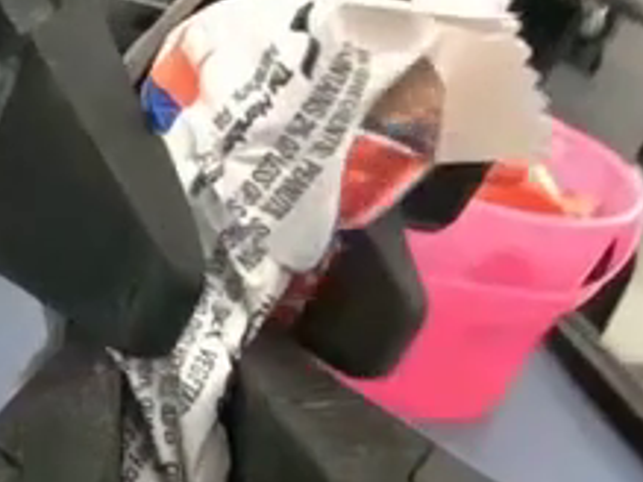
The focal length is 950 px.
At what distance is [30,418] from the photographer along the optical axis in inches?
3.00

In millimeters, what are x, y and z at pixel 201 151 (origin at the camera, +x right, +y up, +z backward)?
(-13, 9, -99)

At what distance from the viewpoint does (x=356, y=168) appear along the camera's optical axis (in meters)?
0.11

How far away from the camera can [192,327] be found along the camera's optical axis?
0.09 metres

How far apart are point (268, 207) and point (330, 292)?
0.76 inches

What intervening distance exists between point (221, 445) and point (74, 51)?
1.80 inches

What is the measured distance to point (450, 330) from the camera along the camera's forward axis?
0.42m

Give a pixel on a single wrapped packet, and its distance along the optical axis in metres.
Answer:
(274, 148), 0.099 metres

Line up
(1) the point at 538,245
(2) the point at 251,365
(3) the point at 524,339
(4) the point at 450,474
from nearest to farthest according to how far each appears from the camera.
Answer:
(4) the point at 450,474 < (2) the point at 251,365 < (1) the point at 538,245 < (3) the point at 524,339

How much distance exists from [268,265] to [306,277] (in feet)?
0.04

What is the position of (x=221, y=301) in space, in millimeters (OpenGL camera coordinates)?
(-10, -6, -96)

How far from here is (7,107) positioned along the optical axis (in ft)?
0.34

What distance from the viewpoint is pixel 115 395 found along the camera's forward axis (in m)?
0.09

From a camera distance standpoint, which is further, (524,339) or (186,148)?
(524,339)

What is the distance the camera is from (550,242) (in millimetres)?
406

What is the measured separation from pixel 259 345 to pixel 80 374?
0.02 metres

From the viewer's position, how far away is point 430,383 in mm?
442
